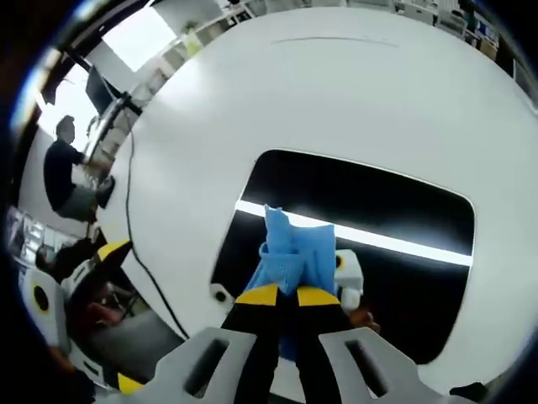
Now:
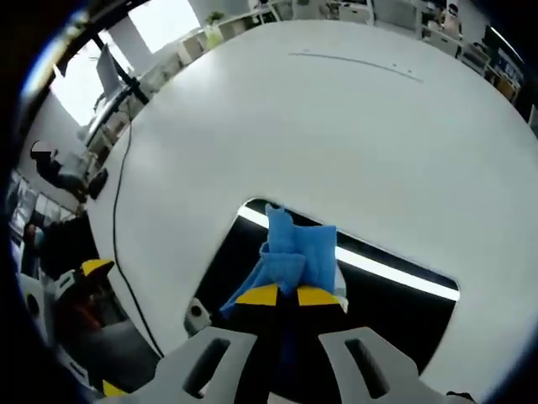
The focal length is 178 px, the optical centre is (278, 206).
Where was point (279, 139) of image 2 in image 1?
[276, 111]
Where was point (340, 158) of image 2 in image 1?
[333, 116]
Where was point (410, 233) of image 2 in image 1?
[410, 165]
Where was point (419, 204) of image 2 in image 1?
[411, 142]
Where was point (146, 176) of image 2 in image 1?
[154, 173]
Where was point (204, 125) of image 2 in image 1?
[204, 117]
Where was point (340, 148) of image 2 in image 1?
[331, 108]
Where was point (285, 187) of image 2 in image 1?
[289, 146]
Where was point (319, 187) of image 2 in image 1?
[319, 140]
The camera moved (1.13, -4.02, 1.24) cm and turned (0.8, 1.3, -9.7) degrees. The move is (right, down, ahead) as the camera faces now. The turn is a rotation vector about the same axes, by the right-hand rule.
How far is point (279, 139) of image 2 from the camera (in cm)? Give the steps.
In image 1: (276, 111)
Lens distortion: too large to triangulate
Depth: about 19.4 cm
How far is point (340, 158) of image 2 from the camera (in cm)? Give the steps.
In image 1: (333, 116)
Lens distortion: too large to triangulate
Depth: about 16.8 cm
